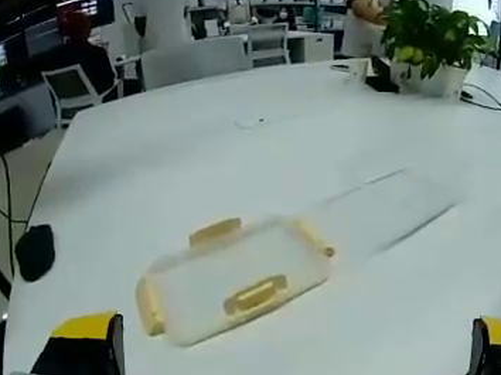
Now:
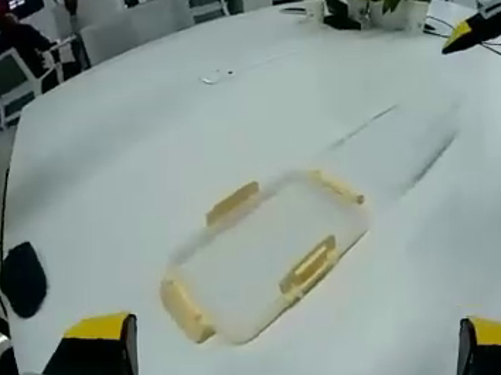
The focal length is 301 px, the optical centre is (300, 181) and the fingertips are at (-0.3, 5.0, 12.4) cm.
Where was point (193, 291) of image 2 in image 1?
[161, 295]
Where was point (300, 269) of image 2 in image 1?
[244, 296]
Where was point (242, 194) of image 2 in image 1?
[225, 226]
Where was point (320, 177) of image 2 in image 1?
[299, 227]
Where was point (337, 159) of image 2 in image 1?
[323, 213]
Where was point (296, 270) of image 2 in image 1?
[240, 296]
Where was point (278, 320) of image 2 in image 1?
[221, 335]
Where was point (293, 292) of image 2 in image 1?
[237, 315]
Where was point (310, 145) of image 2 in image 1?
[307, 195]
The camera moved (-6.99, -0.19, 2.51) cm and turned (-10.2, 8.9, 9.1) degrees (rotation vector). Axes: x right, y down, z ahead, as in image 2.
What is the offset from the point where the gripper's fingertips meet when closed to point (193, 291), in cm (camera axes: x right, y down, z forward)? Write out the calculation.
Same point in image 1: (161, 295)
Lens distortion: too large to triangulate
Estimated depth ≈ 23.1 cm
Right of the camera ≈ -9.1 cm
Down from the camera ≈ 9.2 cm
From the fingertips = (right, down, depth) − fingertips = (-9.1, 9.2, 23.1) − (-0.3, 5.0, 12.4) = (-8.8, 4.2, 10.7) cm
Would closing now pinch that exact spot? no
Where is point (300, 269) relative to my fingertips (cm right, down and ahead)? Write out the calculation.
Same point in image 1: (244, 296)
Lens distortion: small
Corrected for the turn = (244, 296) rotated by (10.2, -8.9, -9.1) degrees = (213, 252)
Shift in x = 213 − 300 = -87 px
Pixels from centre = 213 − 300 = -87 px
Depth = (focal length × move right − pixels from centre × move ahead) / shift = (301 × (-6.99) − (-87) × 2.51) / (-87) = (-2103.99 − (-218.37)) / (-87) = -1885.62 / (-87) = 21.7 cm
Right of the camera ≈ 0.0 cm
Down from the camera ≈ 6.5 cm
From the fingertips = (right, down, depth) − fingertips = (0.0, 6.5, 21.7) − (-0.3, 5.0, 12.4) = (0.3, 1.5, 9.3) cm
Would closing now pinch that exact spot? no
